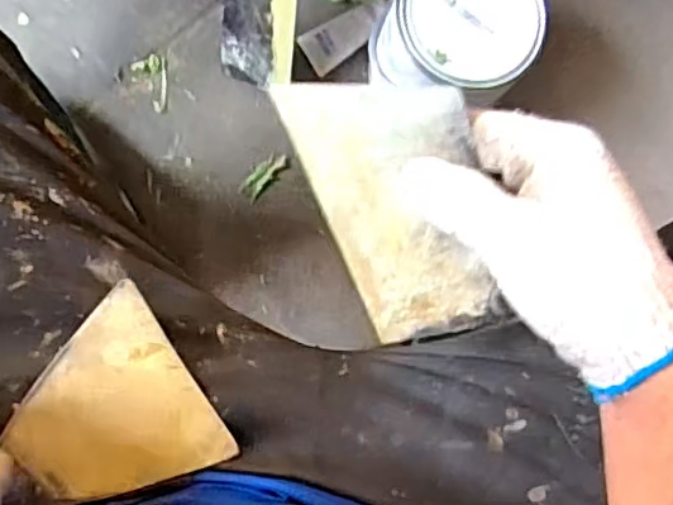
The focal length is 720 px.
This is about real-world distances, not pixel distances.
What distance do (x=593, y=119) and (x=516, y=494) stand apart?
2.243 ft

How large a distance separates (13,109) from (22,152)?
0.075 ft

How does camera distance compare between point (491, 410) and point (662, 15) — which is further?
point (662, 15)

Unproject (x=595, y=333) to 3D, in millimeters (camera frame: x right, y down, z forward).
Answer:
(99, 33, 281)

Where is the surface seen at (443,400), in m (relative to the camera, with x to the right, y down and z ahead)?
(0.060, 0.086, 0.404)

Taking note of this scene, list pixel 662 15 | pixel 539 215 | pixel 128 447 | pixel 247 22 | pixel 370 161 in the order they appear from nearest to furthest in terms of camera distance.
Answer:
pixel 539 215 → pixel 370 161 → pixel 128 447 → pixel 247 22 → pixel 662 15

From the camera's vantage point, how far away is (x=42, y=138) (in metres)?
0.385

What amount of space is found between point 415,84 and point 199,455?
511 mm

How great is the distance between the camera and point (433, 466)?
39.0cm

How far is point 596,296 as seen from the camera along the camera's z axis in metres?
0.280

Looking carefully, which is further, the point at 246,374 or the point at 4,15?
the point at 4,15

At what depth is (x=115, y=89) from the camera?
0.860m

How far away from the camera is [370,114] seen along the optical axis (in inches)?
12.23

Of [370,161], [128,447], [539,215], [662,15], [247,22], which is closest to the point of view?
[539,215]

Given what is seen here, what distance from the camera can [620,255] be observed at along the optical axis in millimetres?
279

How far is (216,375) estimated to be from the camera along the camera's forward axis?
389 mm

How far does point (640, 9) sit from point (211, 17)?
1.863 feet

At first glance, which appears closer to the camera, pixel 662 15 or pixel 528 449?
pixel 528 449

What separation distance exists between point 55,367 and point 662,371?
27.8cm

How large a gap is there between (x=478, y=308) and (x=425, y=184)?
8.2 centimetres

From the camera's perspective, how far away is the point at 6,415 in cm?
34.9

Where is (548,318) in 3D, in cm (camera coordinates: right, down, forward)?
(8.3, 2.8, 28.9)

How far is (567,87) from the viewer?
0.970 meters
